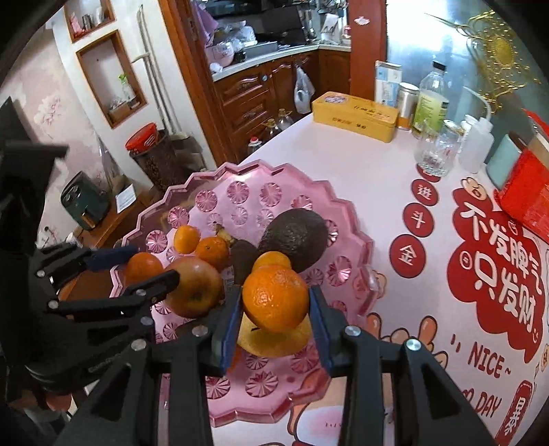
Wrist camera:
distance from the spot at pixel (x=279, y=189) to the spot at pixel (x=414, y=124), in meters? 0.376
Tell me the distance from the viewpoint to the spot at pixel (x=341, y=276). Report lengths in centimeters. 17.9
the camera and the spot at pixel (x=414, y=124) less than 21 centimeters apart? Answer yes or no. no
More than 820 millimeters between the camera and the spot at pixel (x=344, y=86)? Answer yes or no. yes
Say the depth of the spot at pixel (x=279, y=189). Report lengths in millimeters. 241
